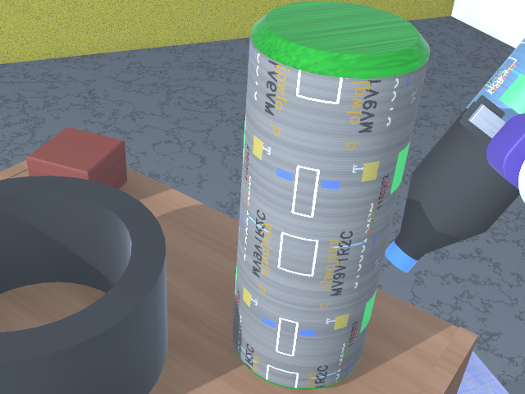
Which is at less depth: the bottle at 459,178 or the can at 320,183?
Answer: The can, I think.
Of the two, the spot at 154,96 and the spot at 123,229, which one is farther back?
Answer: My answer is the spot at 154,96.
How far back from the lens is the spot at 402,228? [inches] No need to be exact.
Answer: Approximately 24 inches.
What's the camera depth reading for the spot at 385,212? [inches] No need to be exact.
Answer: That's 8 inches.
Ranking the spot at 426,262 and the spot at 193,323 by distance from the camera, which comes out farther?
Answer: The more distant is the spot at 426,262.
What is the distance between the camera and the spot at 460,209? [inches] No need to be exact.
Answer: I'd estimate 22 inches.
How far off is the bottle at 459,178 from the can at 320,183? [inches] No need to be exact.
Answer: Close to 16 inches.
